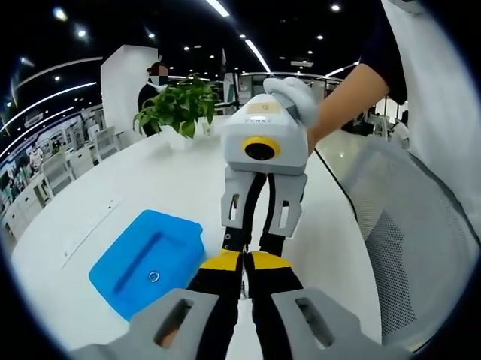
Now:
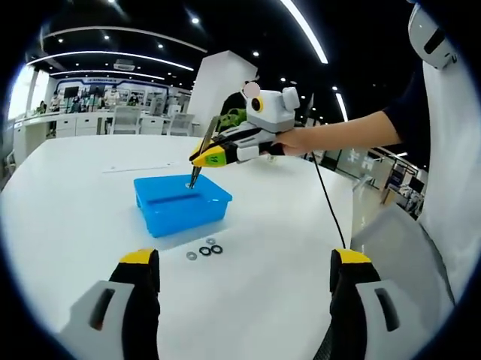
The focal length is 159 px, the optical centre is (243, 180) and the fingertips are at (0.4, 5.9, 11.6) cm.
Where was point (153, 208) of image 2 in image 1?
[123, 293]
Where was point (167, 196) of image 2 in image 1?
[128, 264]
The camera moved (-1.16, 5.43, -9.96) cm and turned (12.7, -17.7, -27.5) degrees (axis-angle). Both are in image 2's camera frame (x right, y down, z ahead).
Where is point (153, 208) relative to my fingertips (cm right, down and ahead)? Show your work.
Same point in image 1: (123, 293)
Lens distortion: too large to triangulate
Estimated depth ~ 27.0 cm
Right of the camera ~ -17.5 cm
Down from the camera ~ 5.5 cm
Offset = (right, down, depth) - fingertips = (-17.5, 5.5, 27.0) - (0.4, 5.9, 11.6) = (-17.9, -0.4, 15.4) cm
Would closing now pinch that exact spot? no
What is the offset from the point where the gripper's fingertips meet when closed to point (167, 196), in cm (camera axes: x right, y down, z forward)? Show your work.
Same point in image 1: (128, 264)
Lens distortion: large, but it mostly cancels out here
With the camera's turn undone = (128, 264) rotated by (-12.7, 17.7, 27.5) degrees = (153, 243)
Shift in y = 243 - 196 = 47 px
Pixels from centre = 243 - 180 = 63 px
Depth = (focal length * move down - pixels from centre * move ahead) / shift = (159 * 5.43 - 63 * (-9.96)) / 47 = (863.37 - (-627.48)) / 47 = 1490.85 / 47 = 31.7 cm
Right of the camera ~ -16.4 cm
Down from the camera ~ 3.4 cm
Offset = (right, down, depth) - fingertips = (-16.4, 3.4, 31.7) - (0.4, 5.9, 11.6) = (-16.8, -2.5, 20.1) cm
Would closing now pinch that exact spot? no
